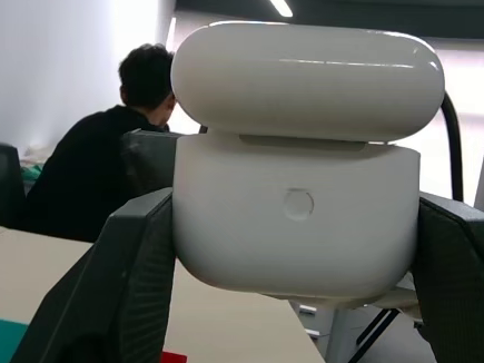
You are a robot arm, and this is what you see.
1. What width must the gripper clear to close on the case? A rough figure will do.
About 50 mm
2. What's the distance from my viewpoint to the case? A rough figure will do.
About 88 mm
